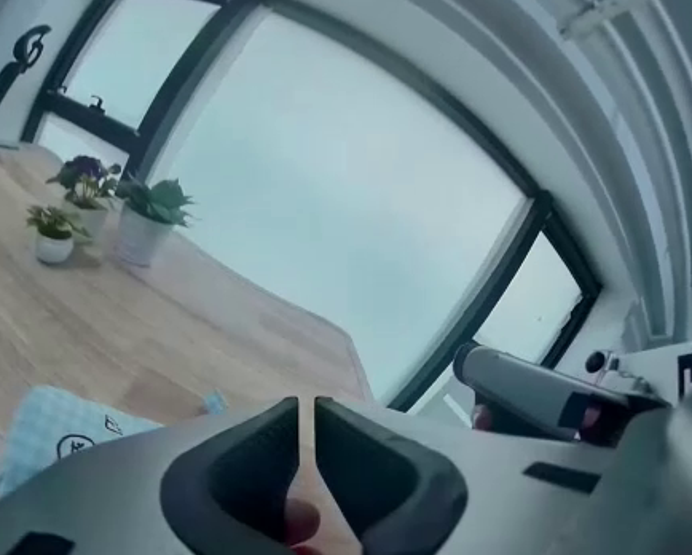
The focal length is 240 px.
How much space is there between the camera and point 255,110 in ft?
2.819

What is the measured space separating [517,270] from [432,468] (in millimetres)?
1391

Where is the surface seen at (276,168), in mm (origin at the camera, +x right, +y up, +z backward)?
(-279, 464, -934)

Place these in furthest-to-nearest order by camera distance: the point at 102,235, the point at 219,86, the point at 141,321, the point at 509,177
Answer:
the point at 509,177 > the point at 219,86 > the point at 102,235 > the point at 141,321

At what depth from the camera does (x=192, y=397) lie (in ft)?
0.705

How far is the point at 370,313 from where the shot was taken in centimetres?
115.5

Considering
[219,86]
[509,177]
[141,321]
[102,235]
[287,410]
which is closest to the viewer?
[287,410]

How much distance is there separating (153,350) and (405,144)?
1146 mm

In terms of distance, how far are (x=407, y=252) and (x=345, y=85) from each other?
79.5 cm

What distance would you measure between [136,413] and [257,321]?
317mm

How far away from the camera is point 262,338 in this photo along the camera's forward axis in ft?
1.385

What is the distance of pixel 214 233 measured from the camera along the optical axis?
948 mm

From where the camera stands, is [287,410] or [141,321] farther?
[141,321]

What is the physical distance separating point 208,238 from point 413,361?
47.45 inches

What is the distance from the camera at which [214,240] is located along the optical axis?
954 mm

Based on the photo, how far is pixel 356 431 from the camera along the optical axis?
75 mm

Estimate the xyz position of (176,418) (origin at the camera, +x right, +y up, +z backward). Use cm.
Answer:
(-16.4, -14.3, -18.0)

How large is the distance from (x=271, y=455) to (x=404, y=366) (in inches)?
51.48

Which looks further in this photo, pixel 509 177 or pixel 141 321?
pixel 509 177

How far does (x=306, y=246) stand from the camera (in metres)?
1.031

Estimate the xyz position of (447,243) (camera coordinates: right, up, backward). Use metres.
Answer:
(0.487, 0.164, -1.141)

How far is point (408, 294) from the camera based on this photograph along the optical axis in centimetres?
116.6

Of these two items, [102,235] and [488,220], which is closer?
[102,235]
